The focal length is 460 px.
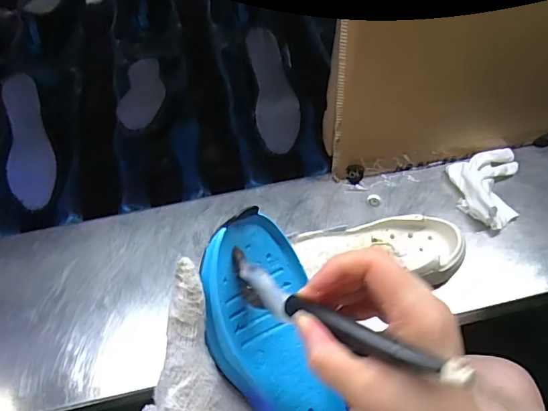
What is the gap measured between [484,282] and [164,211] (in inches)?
16.68

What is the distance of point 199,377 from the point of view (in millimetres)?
293

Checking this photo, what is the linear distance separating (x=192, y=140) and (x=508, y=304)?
0.516 meters

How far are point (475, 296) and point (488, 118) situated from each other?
0.243m

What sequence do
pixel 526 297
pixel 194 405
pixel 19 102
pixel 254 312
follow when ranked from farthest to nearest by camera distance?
pixel 19 102, pixel 526 297, pixel 254 312, pixel 194 405

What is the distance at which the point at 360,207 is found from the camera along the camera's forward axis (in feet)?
2.063

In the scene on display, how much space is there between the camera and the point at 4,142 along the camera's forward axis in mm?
730

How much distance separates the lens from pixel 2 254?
60.3 centimetres

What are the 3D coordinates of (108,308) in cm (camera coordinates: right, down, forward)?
(-19.8, 12.3, 55.5)

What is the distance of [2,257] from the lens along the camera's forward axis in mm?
601

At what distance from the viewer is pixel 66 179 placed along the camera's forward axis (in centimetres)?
71.8

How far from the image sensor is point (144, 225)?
2.036 ft

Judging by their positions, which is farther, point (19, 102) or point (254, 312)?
point (19, 102)

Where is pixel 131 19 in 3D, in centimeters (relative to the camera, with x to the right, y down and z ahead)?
(-28.4, -37.1, 92.4)

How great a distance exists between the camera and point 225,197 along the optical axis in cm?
65.3

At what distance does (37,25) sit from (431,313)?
0.920m

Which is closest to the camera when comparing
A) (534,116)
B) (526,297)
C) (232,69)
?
(526,297)

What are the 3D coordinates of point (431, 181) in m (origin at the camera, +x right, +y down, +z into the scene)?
(0.223, -0.035, 0.656)

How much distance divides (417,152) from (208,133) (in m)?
0.425

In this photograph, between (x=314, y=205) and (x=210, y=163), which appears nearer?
(x=314, y=205)

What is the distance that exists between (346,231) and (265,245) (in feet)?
0.842

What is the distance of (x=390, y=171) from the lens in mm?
665

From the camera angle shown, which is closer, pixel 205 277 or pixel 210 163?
pixel 205 277
